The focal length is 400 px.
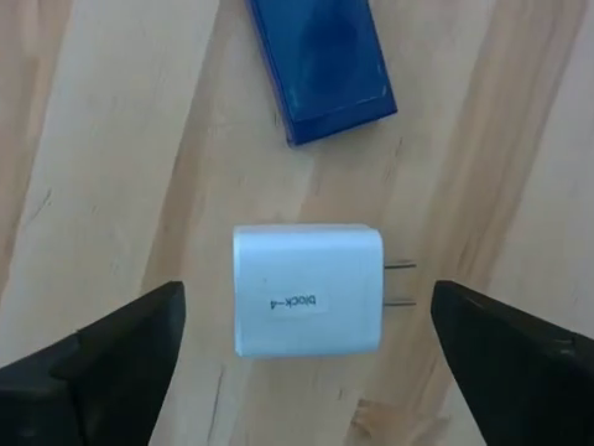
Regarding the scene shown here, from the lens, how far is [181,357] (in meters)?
0.136

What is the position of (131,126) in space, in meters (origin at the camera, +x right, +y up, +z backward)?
(-0.053, 0.030, -0.124)

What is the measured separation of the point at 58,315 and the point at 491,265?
0.503ft

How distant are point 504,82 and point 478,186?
1.45 inches

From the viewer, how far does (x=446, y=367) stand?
154 millimetres

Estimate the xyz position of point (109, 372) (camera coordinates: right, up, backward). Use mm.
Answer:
(-32, -25, -65)

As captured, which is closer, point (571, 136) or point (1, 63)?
point (1, 63)

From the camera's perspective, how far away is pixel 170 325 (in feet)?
0.303

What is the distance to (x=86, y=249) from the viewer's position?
0.126 metres

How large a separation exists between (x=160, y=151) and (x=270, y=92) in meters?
0.040

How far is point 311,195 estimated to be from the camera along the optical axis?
0.448 feet

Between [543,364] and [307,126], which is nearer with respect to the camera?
[543,364]

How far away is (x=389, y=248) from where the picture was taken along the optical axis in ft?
0.471

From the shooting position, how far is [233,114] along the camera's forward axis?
12.9 cm

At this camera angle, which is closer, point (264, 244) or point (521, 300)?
point (264, 244)

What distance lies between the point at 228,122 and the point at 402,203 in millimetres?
66

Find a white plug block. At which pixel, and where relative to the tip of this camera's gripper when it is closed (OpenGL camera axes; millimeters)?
[307,288], offset (-1, 2, -4)

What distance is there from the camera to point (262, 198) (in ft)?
0.439
